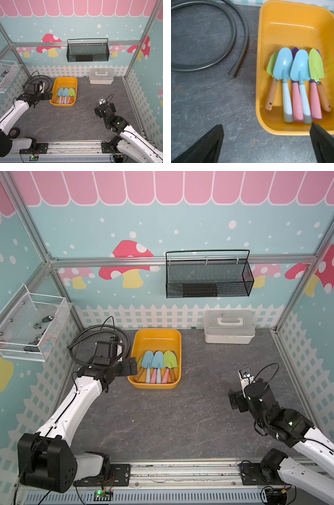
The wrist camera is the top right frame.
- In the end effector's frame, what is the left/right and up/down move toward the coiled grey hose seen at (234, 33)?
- Needs 4.1 in left and 3.1 in up to point at the coiled grey hose seen at (234, 33).
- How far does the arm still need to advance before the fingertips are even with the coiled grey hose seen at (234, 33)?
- 10.7 in or so.
